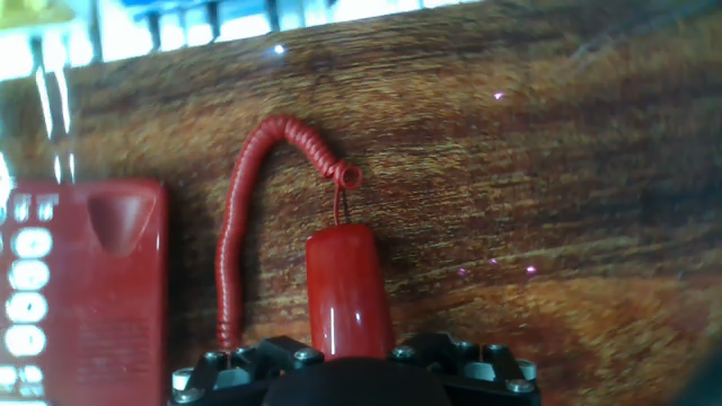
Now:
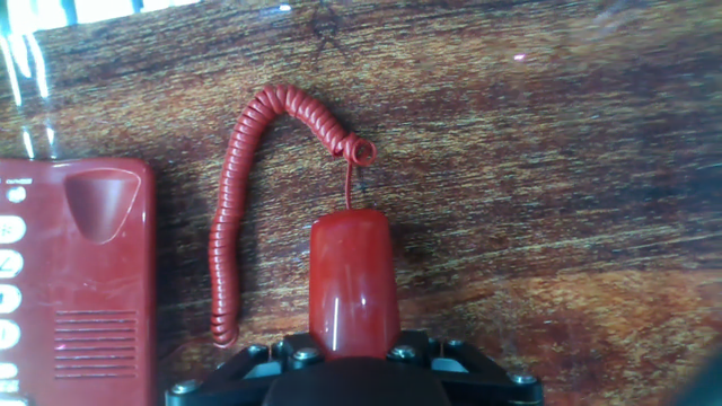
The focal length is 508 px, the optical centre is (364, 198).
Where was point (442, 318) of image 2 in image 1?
[427, 323]
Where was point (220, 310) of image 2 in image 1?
[225, 319]
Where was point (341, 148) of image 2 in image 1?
[331, 172]
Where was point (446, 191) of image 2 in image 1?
[427, 208]
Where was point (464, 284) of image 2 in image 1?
[445, 292]
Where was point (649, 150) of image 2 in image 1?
[605, 172]
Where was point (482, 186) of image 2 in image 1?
[459, 203]
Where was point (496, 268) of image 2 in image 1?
[474, 277]
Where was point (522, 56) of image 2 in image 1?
[491, 92]
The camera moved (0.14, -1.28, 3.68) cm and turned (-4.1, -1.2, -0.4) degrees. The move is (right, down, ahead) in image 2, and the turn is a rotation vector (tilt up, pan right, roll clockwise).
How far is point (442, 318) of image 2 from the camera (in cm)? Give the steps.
Match in image 1: (427, 323)
Lens distortion: small
Corrected for the turn = (427, 323) rotated by (4.1, 1.2, 0.4) degrees = (436, 286)
Shift in y = 286 - 318 = -32 px
Pixels from centre = 286 - 198 = 88 px
Depth = (focal length × move down - pixels from centre × move ahead) / shift = (508 × (-1.28) - 88 × 3.68) / (-32) = (-650.24 - 323.84) / (-32) = -974.08 / (-32) = 30.4 cm
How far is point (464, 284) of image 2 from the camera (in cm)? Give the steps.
Match in image 1: (445, 292)
Lens distortion: small
Corrected for the turn = (445, 292) rotated by (4.1, 1.2, 0.4) degrees = (455, 256)
Shift in y = 256 - 284 = -28 px
Pixels from centre = 256 - 198 = 58 px
Depth = (focal length × move down - pixels from centre × move ahead) / shift = (508 × (-1.28) - 58 × 3.68) / (-28) = (-650.24 - 213.44) / (-28) = -863.68 / (-28) = 30.8 cm
